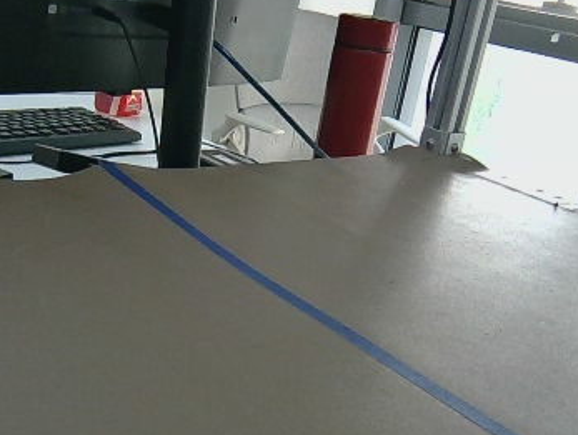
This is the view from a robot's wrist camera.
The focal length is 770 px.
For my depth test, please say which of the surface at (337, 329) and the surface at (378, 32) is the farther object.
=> surface at (378, 32)
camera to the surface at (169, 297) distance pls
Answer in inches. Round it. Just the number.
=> 16
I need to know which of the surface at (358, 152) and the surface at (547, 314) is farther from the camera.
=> surface at (358, 152)
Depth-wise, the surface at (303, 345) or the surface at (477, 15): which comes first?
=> surface at (303, 345)
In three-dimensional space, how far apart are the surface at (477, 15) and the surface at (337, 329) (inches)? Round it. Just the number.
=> 18
